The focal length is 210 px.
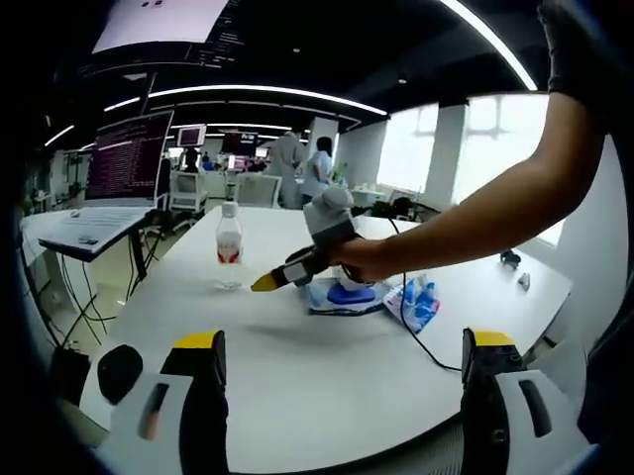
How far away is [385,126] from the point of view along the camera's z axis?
4.42 metres

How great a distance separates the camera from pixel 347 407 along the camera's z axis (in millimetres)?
203

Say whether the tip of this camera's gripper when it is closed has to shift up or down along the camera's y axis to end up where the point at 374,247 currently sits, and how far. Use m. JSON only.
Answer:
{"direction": "up", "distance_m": 0.046}

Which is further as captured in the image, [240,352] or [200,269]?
[200,269]

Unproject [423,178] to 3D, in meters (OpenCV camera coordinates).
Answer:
(1.545, -1.182, 3.418)

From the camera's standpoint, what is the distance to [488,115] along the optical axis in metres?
1.97

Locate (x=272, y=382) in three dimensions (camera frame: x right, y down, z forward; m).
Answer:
(-0.084, 0.179, 0.220)

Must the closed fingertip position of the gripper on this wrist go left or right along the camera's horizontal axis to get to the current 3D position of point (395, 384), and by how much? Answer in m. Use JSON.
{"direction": "right", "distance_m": 0.086}

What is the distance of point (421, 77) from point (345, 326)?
12.528 ft

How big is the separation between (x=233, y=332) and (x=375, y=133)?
5589mm

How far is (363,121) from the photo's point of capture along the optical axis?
17.657 feet

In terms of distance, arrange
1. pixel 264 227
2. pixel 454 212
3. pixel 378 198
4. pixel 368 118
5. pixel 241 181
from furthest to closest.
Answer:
1. pixel 368 118
2. pixel 378 198
3. pixel 241 181
4. pixel 264 227
5. pixel 454 212

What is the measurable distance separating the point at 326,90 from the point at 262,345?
4.89 metres

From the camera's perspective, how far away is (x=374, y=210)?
310.4cm

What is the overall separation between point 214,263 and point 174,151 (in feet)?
16.95

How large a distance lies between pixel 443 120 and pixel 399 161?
55.16 inches

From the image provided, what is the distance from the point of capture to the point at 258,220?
0.89 m

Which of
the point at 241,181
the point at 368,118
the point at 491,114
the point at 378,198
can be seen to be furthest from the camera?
the point at 368,118

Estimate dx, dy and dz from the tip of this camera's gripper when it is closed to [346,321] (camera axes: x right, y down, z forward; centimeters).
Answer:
(1.9, 9.2, 24.8)

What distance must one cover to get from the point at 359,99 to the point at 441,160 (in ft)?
8.22

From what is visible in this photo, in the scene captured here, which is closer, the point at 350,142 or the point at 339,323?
the point at 339,323

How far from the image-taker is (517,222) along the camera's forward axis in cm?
17.8

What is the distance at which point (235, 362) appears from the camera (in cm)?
23.3

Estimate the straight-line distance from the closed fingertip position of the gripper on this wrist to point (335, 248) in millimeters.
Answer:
179

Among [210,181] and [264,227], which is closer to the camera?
[264,227]

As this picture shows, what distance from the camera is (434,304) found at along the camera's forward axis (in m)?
0.43

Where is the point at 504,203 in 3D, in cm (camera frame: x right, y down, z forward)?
(19.6, -4.8, 18.5)
